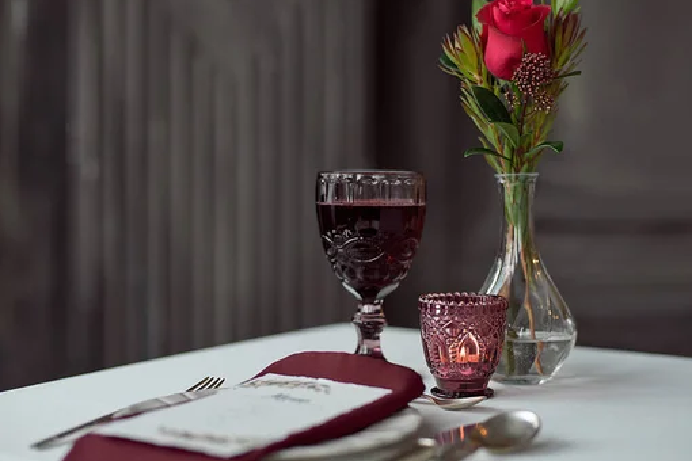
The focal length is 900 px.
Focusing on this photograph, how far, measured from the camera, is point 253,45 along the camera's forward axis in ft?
8.80

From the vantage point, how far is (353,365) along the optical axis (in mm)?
829

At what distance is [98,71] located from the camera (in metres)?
2.16

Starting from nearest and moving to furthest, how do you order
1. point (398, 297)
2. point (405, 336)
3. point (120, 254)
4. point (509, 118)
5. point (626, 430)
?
point (626, 430) < point (509, 118) < point (405, 336) < point (120, 254) < point (398, 297)

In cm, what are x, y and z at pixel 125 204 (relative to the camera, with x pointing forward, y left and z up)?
(225, 55, 7)

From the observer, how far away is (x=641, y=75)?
278cm

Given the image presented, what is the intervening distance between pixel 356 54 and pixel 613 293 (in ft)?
3.83

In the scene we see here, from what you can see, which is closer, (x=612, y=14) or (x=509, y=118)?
(x=509, y=118)

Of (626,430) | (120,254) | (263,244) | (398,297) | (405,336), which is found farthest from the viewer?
(398,297)

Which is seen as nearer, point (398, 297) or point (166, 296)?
point (166, 296)

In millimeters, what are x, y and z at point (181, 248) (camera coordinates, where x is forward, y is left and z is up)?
(2432, 443, -49)

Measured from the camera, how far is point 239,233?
104 inches

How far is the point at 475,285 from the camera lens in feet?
10.2

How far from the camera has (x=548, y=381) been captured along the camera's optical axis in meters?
1.01

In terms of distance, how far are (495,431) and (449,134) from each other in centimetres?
246

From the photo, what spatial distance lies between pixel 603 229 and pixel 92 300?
5.21 ft

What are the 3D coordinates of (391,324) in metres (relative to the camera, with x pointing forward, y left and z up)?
(3.29, -0.17, -0.34)

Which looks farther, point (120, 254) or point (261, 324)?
point (261, 324)

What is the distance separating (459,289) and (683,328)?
2.41 feet

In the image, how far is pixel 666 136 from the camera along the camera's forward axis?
273 cm

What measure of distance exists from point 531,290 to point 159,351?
1599mm

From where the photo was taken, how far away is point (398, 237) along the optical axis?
3.24ft

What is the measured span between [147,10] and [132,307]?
755 millimetres
